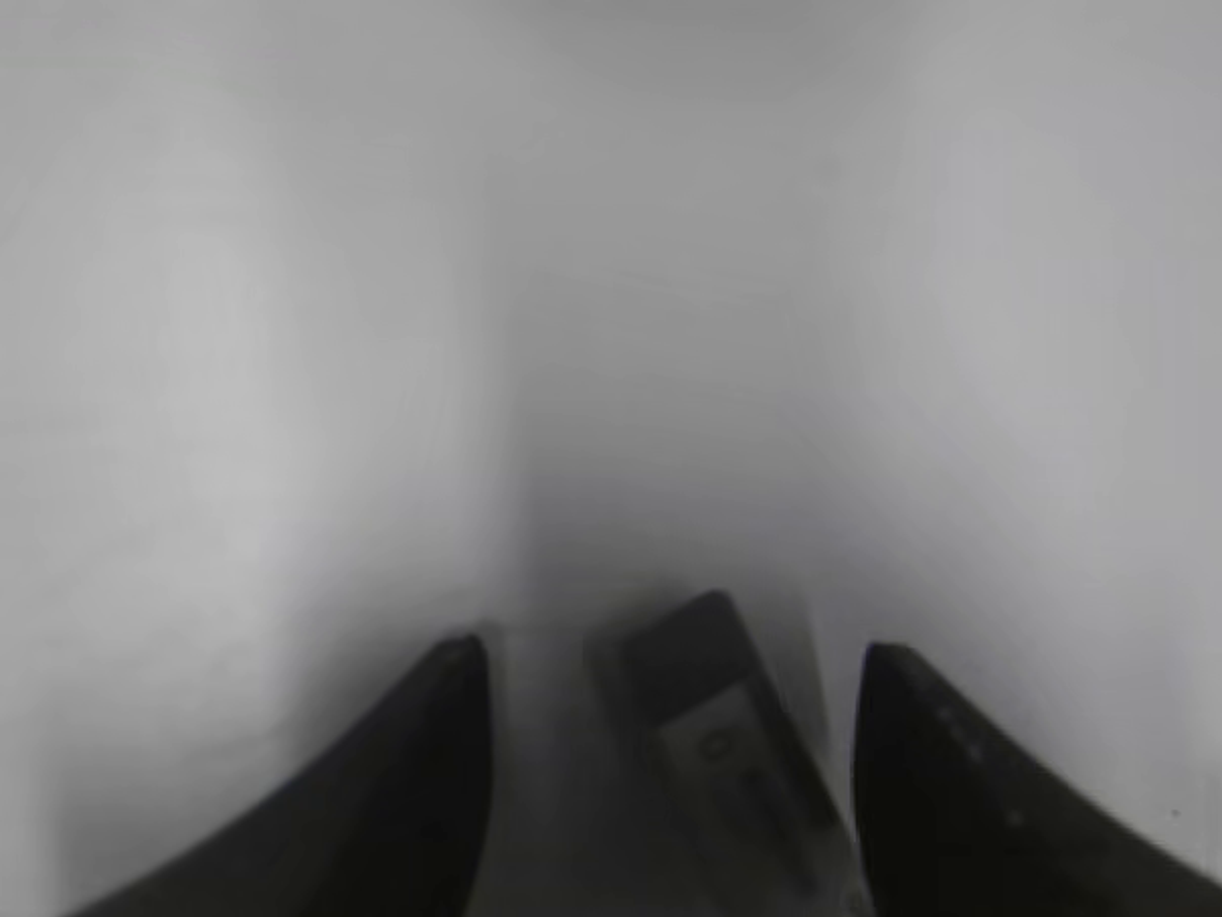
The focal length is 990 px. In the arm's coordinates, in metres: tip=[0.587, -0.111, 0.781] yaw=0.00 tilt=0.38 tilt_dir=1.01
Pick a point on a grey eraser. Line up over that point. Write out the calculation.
Grey eraser: pixel (737, 780)
Going straight down, the gripper lands at: (670, 743)
Offset right in the picture: about 0.007 m
Offset up in the picture: about -0.004 m
Picture right, in the arm's axes = (cos(yaw), sin(yaw)) = (cos(0.00), sin(0.00)) = (1.000, 0.000)
Picture up, in the arm's axes = (-sin(yaw), cos(yaw)) = (0.000, 1.000)
Move = offset right * picture right + offset up * picture up = 0.007 * (1.000, 0.000) + (-0.004) * (0.000, 1.000) = (0.007, -0.004) m
Goal = tip + move = (0.587, -0.111) + (0.007, -0.004) = (0.594, -0.115) m
Length of the move = sqrt(0.007^2 + (-0.004)^2) = 0.008 m
Already lined up (within 0.02 m)? 0.008 < 0.02, so yes
